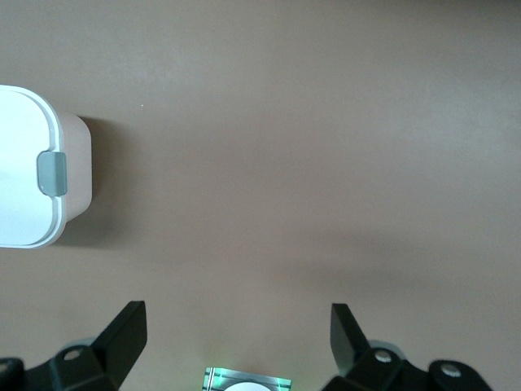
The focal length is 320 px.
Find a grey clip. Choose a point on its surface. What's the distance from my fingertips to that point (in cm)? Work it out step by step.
Where the fingertips would meet: pixel (241, 311), depth: about 16.4 cm
Grey clip: pixel (54, 173), depth: about 44.9 cm
Forward = object depth - fingertip depth = 44.9 - 16.4 = 28.5 cm
Right of the fingertips: about -28.9 cm
Down from the fingertips: about -9.4 cm
Distance = sqrt(forward^2 + right^2 + down^2) = sqrt(28.5^2 + (-28.9)^2 + (-9.4)^2) = 41.7 cm
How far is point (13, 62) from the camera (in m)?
0.56
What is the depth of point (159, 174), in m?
0.61
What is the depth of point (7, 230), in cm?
46.5
